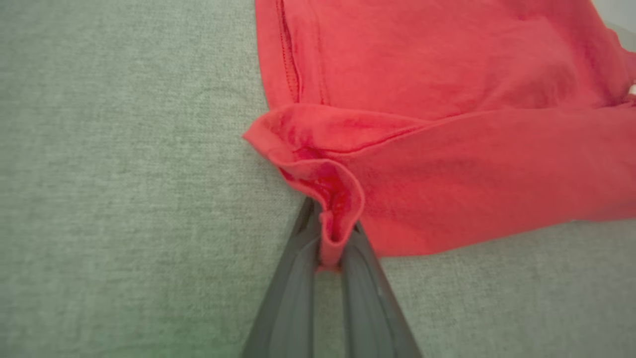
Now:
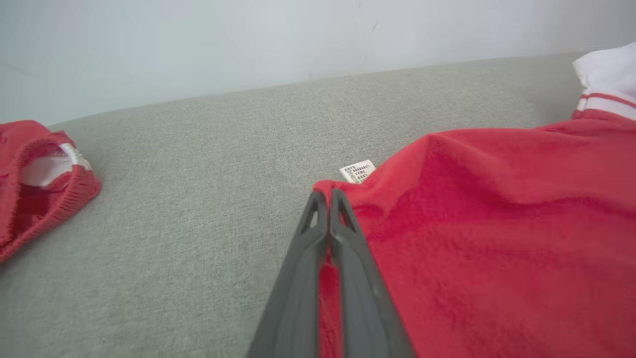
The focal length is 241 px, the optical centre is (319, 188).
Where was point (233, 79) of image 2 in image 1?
out of view
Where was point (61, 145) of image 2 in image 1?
out of view
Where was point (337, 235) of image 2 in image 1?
moved
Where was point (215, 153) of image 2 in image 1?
out of view
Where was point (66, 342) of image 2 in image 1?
out of view
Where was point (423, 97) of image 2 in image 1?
out of view
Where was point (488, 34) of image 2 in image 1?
out of view
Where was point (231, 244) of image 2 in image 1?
[144, 25]
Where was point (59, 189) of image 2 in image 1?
out of view
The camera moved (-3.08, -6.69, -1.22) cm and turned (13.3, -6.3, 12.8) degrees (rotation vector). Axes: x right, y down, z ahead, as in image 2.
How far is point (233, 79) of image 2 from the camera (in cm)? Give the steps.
Same point in image 1: out of view, so can't triangulate
Depth ~ 43.1 cm
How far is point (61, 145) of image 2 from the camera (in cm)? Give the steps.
Same point in image 1: out of view, so can't triangulate
Depth ~ 15.9 cm
